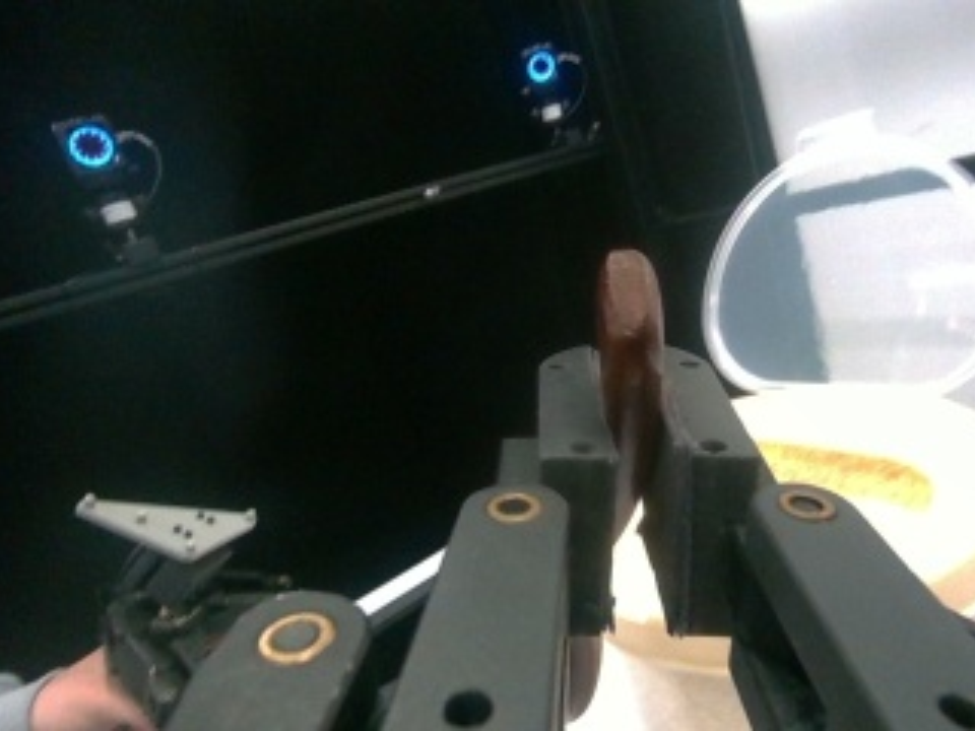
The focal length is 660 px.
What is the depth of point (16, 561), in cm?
96.6
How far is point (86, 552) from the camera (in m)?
1.017
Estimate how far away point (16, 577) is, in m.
0.967
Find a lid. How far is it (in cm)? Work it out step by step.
Location: (857, 284)
Endpoints: (857, 380), (862, 119)
Size in the image = sqrt((862 - 857)**2 + (380 - 119)**2) = 261 px
True size ~ 12.8 cm
Depth = focal length * true size / size in the image = 660 * 12.8 / 261 = 32.4 cm
